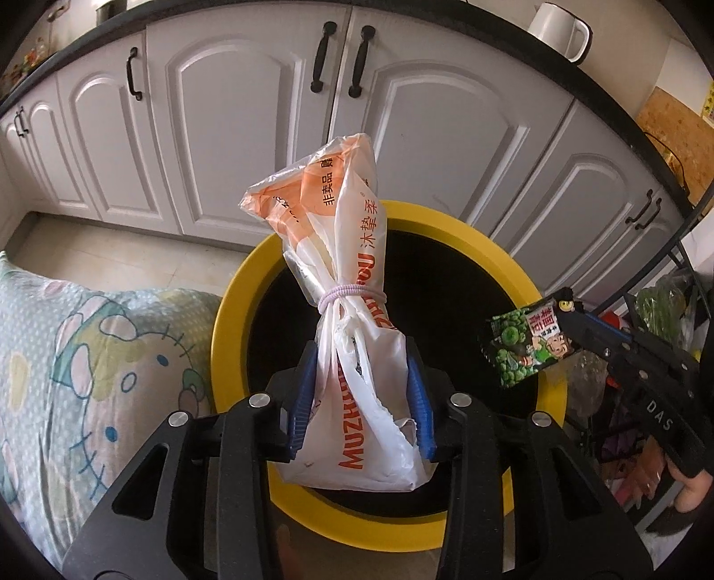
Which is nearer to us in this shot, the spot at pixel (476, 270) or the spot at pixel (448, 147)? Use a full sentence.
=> For the spot at pixel (476, 270) versus the spot at pixel (448, 147), closer to the camera is the spot at pixel (476, 270).
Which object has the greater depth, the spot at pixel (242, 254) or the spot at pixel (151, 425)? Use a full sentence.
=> As for the spot at pixel (242, 254) and the spot at pixel (151, 425), the farther away is the spot at pixel (242, 254).
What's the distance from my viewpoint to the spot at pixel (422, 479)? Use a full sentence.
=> The camera sees the spot at pixel (422, 479) at a depth of 73 mm.
